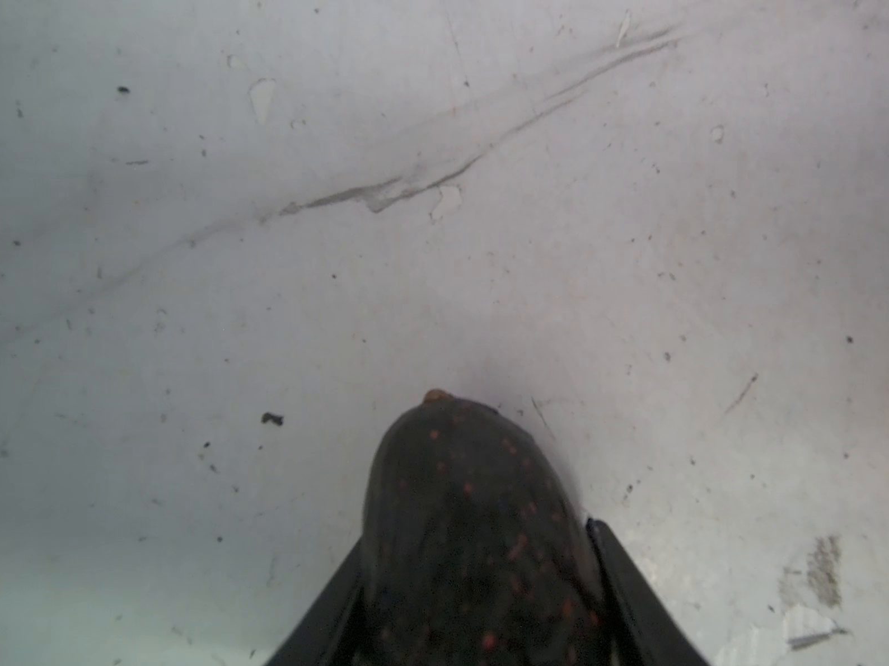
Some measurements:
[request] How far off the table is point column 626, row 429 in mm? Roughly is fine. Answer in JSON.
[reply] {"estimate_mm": 0}
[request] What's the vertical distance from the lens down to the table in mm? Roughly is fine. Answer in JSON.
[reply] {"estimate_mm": 102}
